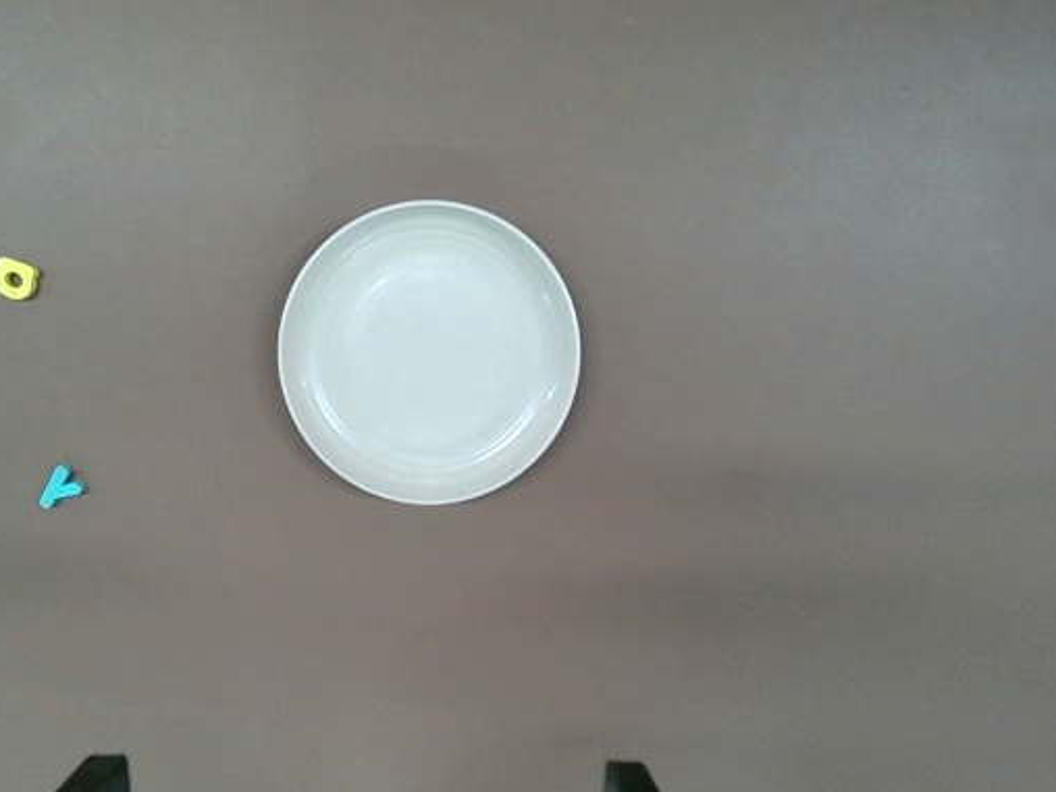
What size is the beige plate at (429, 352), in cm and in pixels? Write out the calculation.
Actual span ≈ 20.0 cm
Edges: (429, 200), (429, 506)
Span in the image = 506 - 200 = 306 px
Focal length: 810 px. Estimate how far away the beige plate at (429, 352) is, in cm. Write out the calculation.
Distance from the camera = focal length * actual span / span in the image = 810 * 20.0 / 306 = 52.9 cm
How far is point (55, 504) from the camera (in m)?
0.580
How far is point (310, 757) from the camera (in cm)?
63.2
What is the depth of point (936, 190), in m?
0.519
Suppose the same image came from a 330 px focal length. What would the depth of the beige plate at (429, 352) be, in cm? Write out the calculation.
Distance from the camera = focal length * actual span / span in the image = 330 * 20.0 / 306 = 21.6 cm
